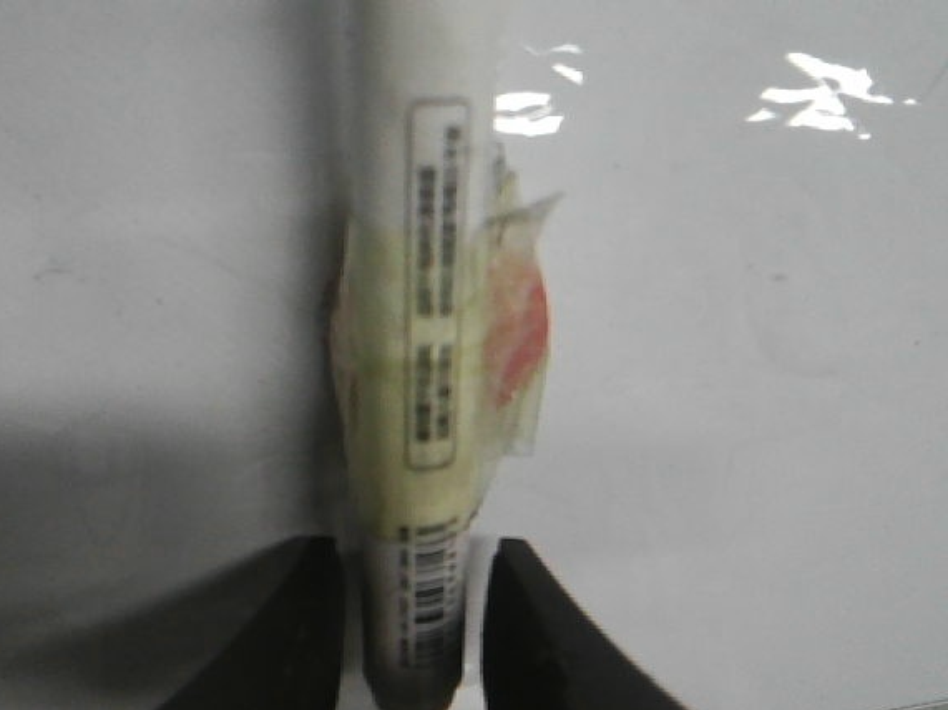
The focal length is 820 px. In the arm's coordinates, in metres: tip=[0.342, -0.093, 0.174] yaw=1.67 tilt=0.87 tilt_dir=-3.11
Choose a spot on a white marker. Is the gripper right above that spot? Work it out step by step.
White marker: at (425, 332)
Spot straight below the gripper: (415, 597)
Error right in the image: about -0.004 m
Error up in the image: about 0.017 m
Image right, in the arm's axes = (cos(yaw), sin(yaw)) = (cos(1.67), sin(1.67)) = (-0.099, 0.995)
Image up, in the arm's axes = (-sin(yaw), cos(yaw)) = (-0.995, -0.099)
Move = error right * image right + error up * image up = -0.004 * (-0.099, 0.995) + 0.017 * (-0.995, -0.099) = (-0.017, -0.006) m
New position = tip + move = (0.342, -0.093) + (-0.017, -0.006) = (0.325, -0.099) m
Distance to move = sqrt((-0.017)^2 + (-0.006)^2) = 0.018 m
Lined up (within 0.02 m)? 0.018 < 0.02, so yes
